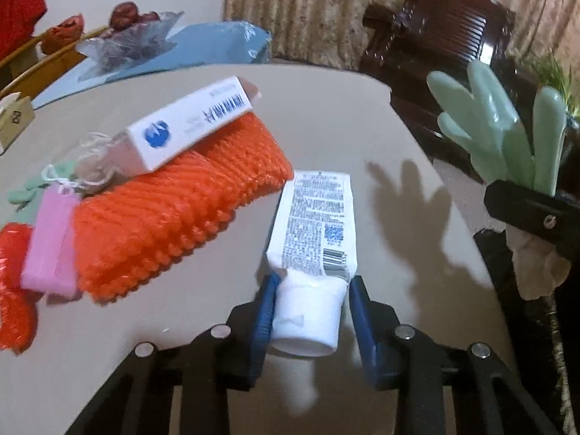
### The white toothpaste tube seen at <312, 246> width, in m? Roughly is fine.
0.04 m.

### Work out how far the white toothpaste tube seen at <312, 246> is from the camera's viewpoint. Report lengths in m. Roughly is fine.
0.13 m.

